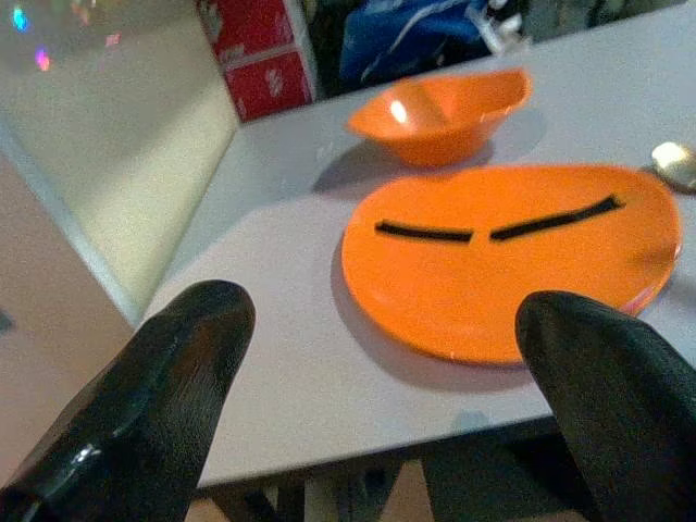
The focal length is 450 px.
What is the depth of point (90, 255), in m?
0.34
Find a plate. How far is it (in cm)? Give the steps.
Location: (512, 255)
Edges: (342, 264), (674, 264)
Span in pixels = 674 - 342 = 332 px
Actual span ≈ 20.3 cm
Distance from the camera = focal length · actual span / span in pixels = 450 · 20.3 / 332 = 27.5 cm
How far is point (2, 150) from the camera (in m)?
0.28
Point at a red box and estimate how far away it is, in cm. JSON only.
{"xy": [256, 56], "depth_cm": 79.2}
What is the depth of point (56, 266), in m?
0.31
